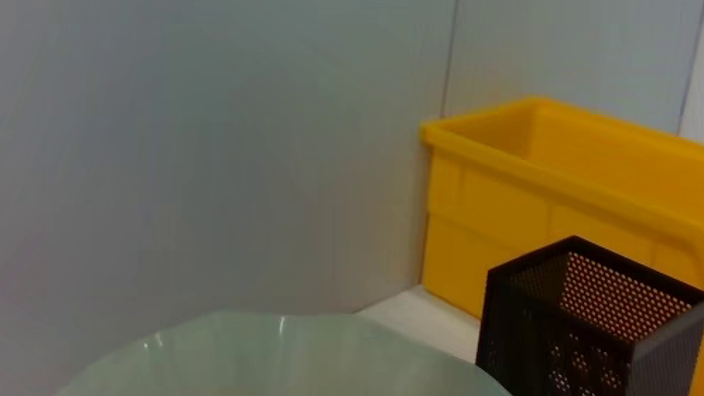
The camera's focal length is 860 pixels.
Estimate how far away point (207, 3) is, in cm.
40.2
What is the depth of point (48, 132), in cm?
36.2
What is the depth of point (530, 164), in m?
0.502
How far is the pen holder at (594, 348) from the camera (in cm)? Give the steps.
True size ≈ 9.8 cm
Edge pixels: (485, 297), (693, 373)
Size in the image = sqrt((693 - 485)^2 + (373 - 297)^2) = 221 px
Depth = focal length * true size / size in the image = 860 * 9.8 / 221 = 38.1 cm
